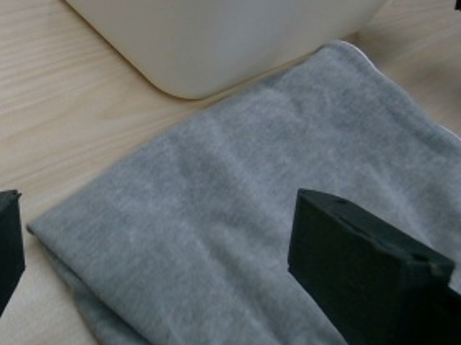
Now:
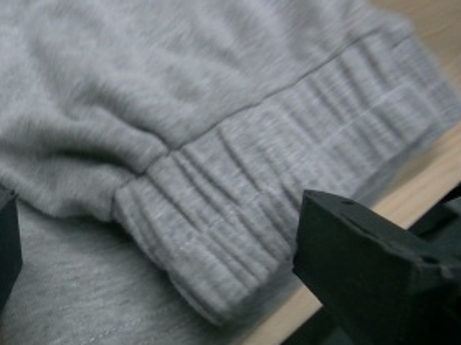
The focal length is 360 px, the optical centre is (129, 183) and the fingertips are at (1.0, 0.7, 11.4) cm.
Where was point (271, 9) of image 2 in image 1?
[404, 198]
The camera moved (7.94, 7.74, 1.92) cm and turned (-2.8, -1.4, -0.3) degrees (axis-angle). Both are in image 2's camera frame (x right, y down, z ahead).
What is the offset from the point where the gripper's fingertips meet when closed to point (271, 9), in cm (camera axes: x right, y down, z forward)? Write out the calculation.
Same point in image 1: (404, 198)
Lens distortion: small
Without the rotation = (404, 198) rotated by (2.8, 1.4, 0.3) degrees = (418, 182)
Parallax in y = 182 − 9 = 173 px
Pixels from centre = 182 − 183 = -1 px
Depth = (focal length × move down − pixels from centre × move ahead) ÷ parallax = (360 × 7.74 − (-1) × 1.92) ÷ 173 = (2786.4 − (-1.92)) ÷ 173 = 2788.32 ÷ 173 = 16.1 cm
Right of the camera = (x − centre x) × depth ÷ focal length = (271 − 129) × 16.1 ÷ 360 = 6.4 cm
Down from the camera = (y − centre y) × depth ÷ focal length = (9 − 183) × 16.1 ÷ 360 = -7.8 cm
From the fingertips = (right, down, depth) − fingertips = (6.4, -7.8, 16.1) − (1.0, 0.7, 11.4) = (5.4, -8.5, 4.7) cm
Between the fingers? no
